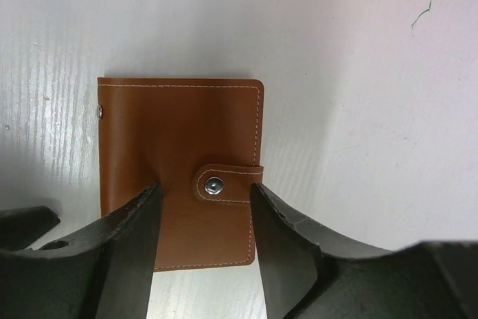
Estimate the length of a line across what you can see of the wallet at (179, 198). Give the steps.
True size ≈ 10.1 cm
Opposite edges: (179, 269), (181, 79)
Apparent size = √((181 - 179)² + (269 - 79)²) = 190 px
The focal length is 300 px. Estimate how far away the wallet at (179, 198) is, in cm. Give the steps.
Depth = focal length · true size / apparent size = 300 · 10.1 / 190 = 15.9 cm
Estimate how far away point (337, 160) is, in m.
0.180
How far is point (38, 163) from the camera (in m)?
0.147
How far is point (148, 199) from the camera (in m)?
0.119
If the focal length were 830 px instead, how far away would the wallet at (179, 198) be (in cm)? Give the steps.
Depth = focal length · true size / apparent size = 830 · 10.1 / 190 = 44.1 cm
